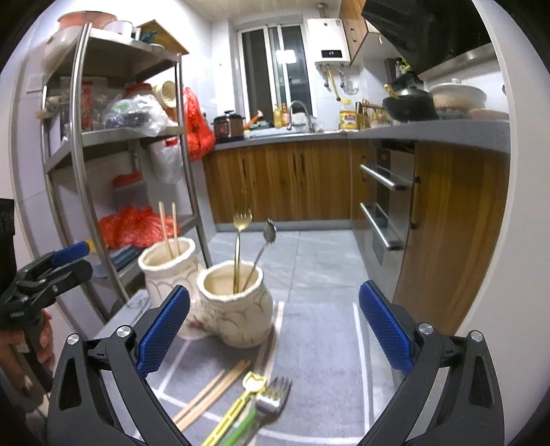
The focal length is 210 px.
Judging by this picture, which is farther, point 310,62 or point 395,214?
point 310,62

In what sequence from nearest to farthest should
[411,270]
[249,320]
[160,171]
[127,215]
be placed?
[249,320], [411,270], [127,215], [160,171]

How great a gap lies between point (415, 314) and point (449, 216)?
303 mm

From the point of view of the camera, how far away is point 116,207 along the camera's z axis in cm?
79.7

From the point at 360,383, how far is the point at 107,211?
1.069 metres

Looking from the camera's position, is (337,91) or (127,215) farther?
(337,91)

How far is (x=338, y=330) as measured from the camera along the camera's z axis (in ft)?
0.853

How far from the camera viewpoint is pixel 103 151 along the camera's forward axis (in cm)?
69.0

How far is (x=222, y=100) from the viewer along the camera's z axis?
180.1 cm

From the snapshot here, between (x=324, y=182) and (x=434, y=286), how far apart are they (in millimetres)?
1296

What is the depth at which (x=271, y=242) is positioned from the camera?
0.853 ft

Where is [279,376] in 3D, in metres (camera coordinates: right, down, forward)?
(0.004, 0.177, 0.204)

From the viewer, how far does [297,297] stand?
1.046m

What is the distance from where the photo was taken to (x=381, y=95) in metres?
1.448

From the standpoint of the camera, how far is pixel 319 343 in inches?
9.63

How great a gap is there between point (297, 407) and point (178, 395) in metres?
0.142

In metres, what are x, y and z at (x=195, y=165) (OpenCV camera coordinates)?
(-0.649, -0.500, 1.582)
